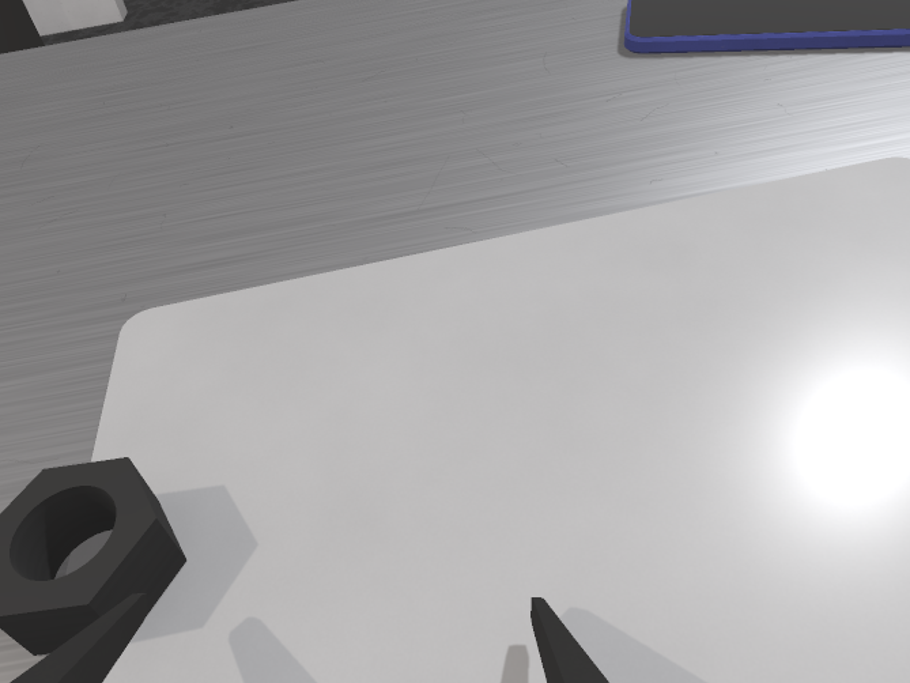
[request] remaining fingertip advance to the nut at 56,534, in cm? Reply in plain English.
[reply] The nut at 56,534 lies ahead of the gripper tips, along the gripper axis, by 2.8 centimeters.
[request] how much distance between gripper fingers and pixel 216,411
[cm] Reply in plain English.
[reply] From the fingertips, the distance to pixel 216,411 comes to 8.3 centimeters.
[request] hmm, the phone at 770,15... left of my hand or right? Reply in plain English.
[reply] To grasp the phone at 770,15, the jaws have to slide right.
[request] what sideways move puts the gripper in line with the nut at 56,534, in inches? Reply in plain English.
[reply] Centering the tool tip on the nut at 56,534 calls for a sideways translation of 2.9 inches to the left.
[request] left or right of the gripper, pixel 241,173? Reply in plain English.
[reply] To bring the tool in line with pixel 241,173, nudge it left.
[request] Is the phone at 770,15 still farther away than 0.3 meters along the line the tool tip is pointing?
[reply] No.
